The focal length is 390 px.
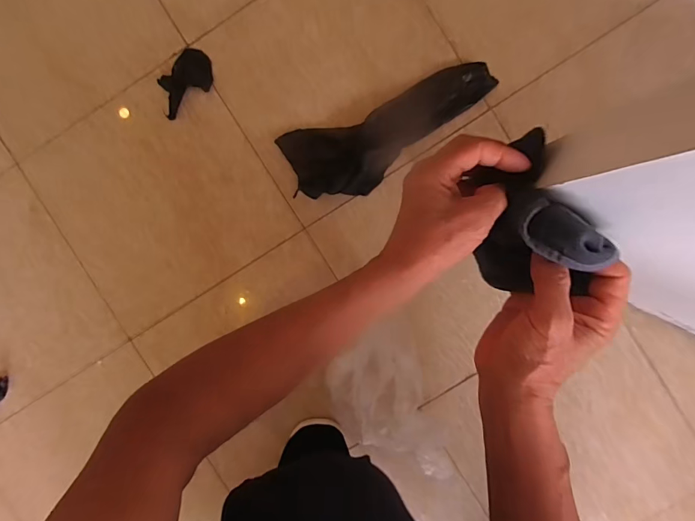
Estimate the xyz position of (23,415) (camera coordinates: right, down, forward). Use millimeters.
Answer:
(-443, 211, 498)

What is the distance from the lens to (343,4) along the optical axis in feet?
1.632

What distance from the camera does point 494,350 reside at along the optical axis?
30.2cm

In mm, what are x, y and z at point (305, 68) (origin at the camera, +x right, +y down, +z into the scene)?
(-56, -247, 501)

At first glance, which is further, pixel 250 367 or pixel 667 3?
pixel 667 3

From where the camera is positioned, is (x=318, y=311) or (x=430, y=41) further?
(x=430, y=41)

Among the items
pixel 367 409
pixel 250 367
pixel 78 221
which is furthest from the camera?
pixel 78 221

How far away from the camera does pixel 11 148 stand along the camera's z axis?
472mm

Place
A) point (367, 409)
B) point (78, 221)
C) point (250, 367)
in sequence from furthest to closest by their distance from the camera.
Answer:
point (78, 221), point (367, 409), point (250, 367)

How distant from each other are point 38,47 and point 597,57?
698 mm

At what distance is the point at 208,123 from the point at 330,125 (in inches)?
6.16

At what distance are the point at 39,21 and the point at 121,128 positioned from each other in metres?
0.165

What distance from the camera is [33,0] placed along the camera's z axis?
1.519ft

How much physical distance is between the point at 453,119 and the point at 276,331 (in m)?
0.380

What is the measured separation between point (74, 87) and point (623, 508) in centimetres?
88.8

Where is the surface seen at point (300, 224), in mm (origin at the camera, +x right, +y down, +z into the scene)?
(-65, -47, 513)

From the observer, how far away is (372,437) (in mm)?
486

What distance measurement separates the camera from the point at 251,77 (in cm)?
49.5

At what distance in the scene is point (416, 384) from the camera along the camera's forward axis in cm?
48.9

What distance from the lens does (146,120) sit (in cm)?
48.9

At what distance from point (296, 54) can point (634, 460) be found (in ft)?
2.208

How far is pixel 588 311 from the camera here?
0.931ft

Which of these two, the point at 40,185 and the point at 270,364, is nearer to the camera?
the point at 270,364
